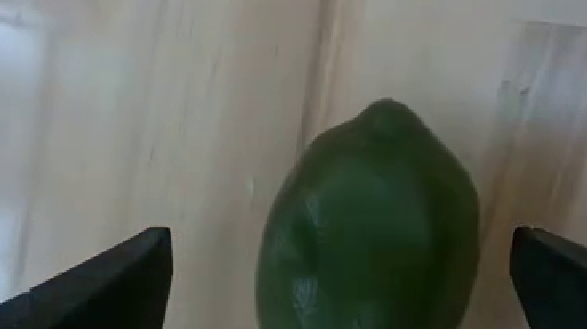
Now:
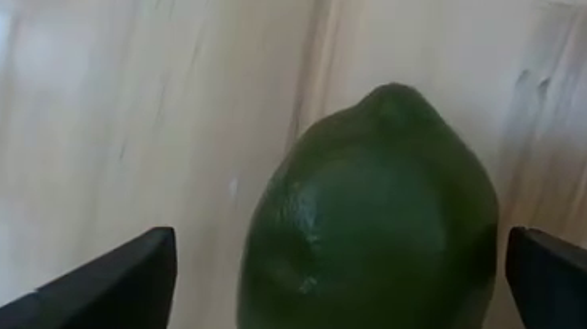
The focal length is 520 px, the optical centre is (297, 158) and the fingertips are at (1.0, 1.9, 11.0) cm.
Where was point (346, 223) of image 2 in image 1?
[346, 224]
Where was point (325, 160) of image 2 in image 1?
[327, 169]
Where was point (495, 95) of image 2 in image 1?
[481, 100]
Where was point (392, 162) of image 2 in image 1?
[385, 171]
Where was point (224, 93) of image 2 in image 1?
[240, 104]
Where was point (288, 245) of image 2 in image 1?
[298, 241]
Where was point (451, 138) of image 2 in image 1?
[438, 146]
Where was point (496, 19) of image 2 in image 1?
[481, 34]
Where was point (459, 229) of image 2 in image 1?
[444, 227]
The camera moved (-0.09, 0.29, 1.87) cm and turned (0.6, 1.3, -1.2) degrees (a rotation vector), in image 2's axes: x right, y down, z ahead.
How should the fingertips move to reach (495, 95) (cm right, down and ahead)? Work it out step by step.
Match in image 1: (481, 100)
Lens distortion: small
Without the rotation = (481, 100) rotated by (-0.6, -1.3, 1.2) degrees = (469, 110)
Parallax in x = 469 − 495 = -26 px
Pixels from centre = 469 − 297 = 172 px
Depth = (focal length × move right − pixels from centre × move ahead) / parallax = (520 × (-0.09) − 172 × 1.87) / (-26) = (-46.8 − 321.64) / (-26) = -368.44 / (-26) = 14.2 cm
Right of the camera = (x − centre x) × depth / focal length = (495 − 297) × 14.2 / 520 = 5.4 cm
Down from the camera = (y − centre y) × depth / focal length = (95 − 158) × 14.2 / 520 = -1.7 cm
Offset = (right, down, depth) − fingertips = (5.4, -1.7, 14.2) − (1.0, 1.9, 11.0) = (4.4, -3.6, 3.2) cm
Between the fingers? no
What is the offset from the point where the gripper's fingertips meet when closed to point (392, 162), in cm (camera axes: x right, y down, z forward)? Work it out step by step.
Match in image 1: (385, 171)
Lens distortion: small
Without the rotation = (385, 171) rotated by (-0.6, -1.3, 1.2) degrees = (373, 178)
Parallax in x = 373 − 392 = -19 px
Pixels from centre = 373 − 297 = 76 px
Depth = (focal length × move right − pixels from centre × move ahead) / parallax = (520 × (-0.09) − 76 × 1.87) / (-19) = (-46.8 − 142.12) / (-19) = -188.92 / (-19) = 9.9 cm
Right of the camera = (x − centre x) × depth / focal length = (392 − 297) × 9.9 / 520 = 1.8 cm
Down from the camera = (y − centre y) × depth / focal length = (162 − 158) × 9.9 / 520 = 0.1 cm
Offset = (right, down, depth) − fingertips = (1.8, 0.1, 9.9) − (1.0, 1.9, 11.0) = (0.8, -1.8, -1.1) cm
Between the fingers? no
